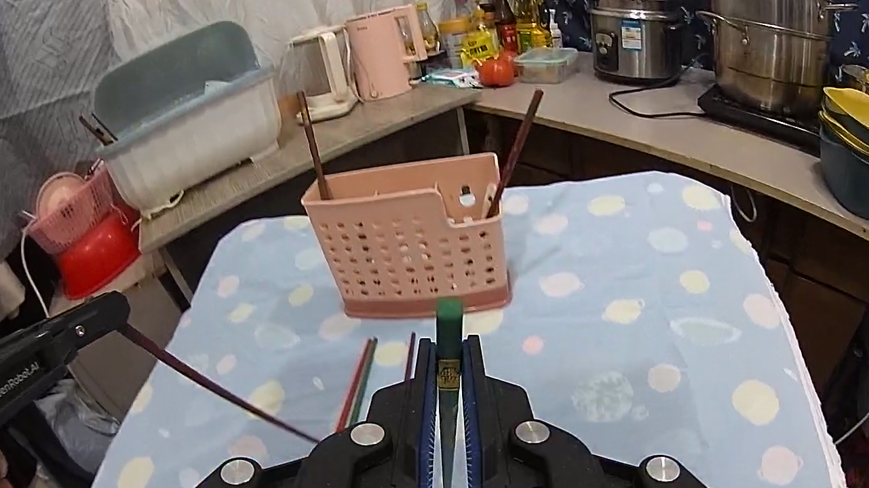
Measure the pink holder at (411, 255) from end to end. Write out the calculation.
Real size ≈ 18.1 cm
Opposite edges: (322, 252), (503, 229)
Size in pixels = √((503 − 322)² + (252 − 229)²) = 182 px
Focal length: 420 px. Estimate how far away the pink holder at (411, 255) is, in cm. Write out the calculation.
Distance from the camera = focal length × real size / size in pixels = 420 × 18.1 / 182 = 41.8 cm
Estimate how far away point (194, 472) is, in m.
0.308
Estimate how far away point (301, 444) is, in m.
0.332
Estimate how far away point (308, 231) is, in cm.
60.7
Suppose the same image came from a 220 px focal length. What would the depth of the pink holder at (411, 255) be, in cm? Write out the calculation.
Distance from the camera = focal length × real size / size in pixels = 220 × 18.1 / 182 = 21.9 cm
